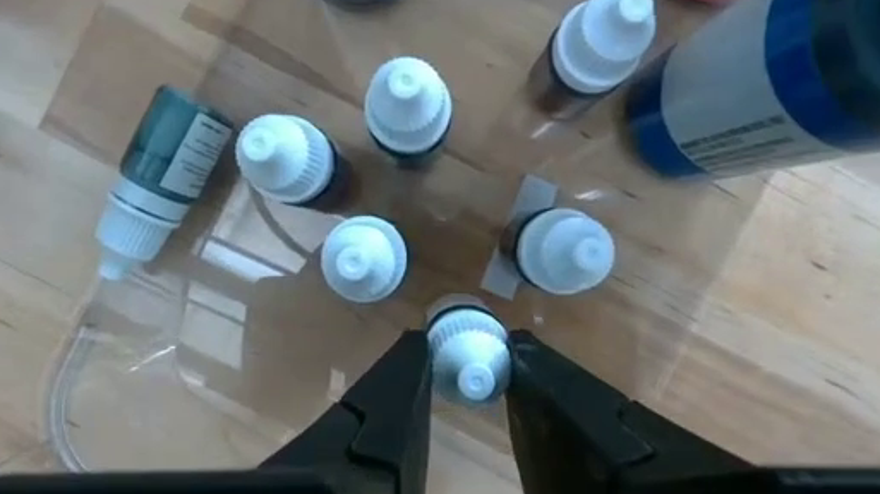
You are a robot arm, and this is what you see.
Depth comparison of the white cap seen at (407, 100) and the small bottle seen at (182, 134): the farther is the small bottle.
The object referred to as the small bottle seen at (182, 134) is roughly 4.8 cm long.
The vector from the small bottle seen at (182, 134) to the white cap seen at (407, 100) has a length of 5.9 cm.
